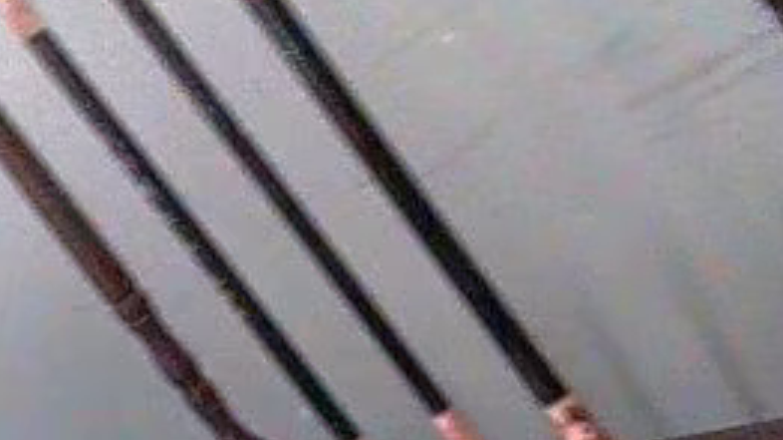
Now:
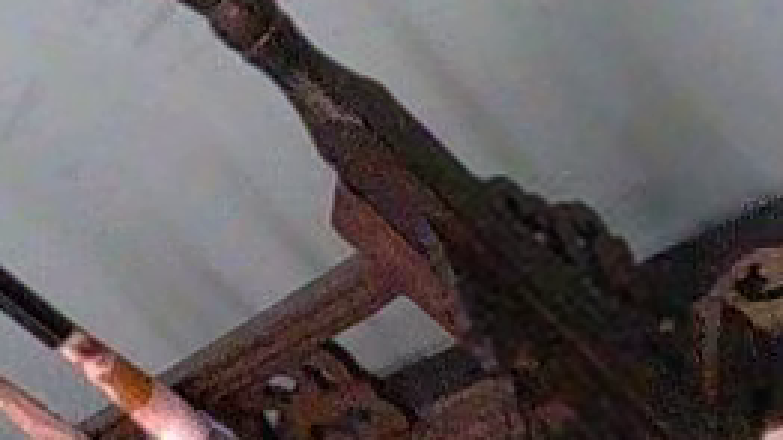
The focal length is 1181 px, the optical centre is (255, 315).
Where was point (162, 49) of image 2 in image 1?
[648, 120]
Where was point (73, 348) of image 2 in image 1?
[563, 411]
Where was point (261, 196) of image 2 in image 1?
[695, 280]
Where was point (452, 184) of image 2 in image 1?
out of view
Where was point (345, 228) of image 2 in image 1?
out of view
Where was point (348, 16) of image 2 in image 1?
out of view
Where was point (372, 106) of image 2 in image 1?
out of view
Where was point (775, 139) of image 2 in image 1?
out of view
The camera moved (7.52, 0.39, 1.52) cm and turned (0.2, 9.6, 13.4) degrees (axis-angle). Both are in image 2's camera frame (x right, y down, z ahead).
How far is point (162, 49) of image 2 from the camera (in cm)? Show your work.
In image 1: (648, 120)
Lens distortion: small
With the camera's turn undone = (648, 120) rotated by (-0.2, -9.6, -13.4) degrees = (387, 71)
Parallax in x = 387 − 162 = 225 px
Pixels from centre = 387 − 255 = 132 px
Depth = (focal length × move right − pixels from centre × move ahead) / parallax = (1181 × 7.52 − 132 × 1.52) / 225 = (8881.12 − 200.64) / 225 = 8680.48 / 225 = 38.6 cm
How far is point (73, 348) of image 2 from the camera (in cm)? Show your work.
In image 1: (563, 411)
Lens distortion: small
With the camera's turn undone = (563, 411) rotated by (-0.2, -9.6, -13.4) degrees = (374, 363)
Parallax in x = 374 − 73 = 301 px
Pixels from centre = 374 − 255 = 119 px
Depth = (focal length × move right − pixels from centre × move ahead) / parallax = (1181 × 7.52 − 119 × 1.52) / 301 = (8881.12 − 180.88) / 301 = 8700.24 / 301 = 28.9 cm
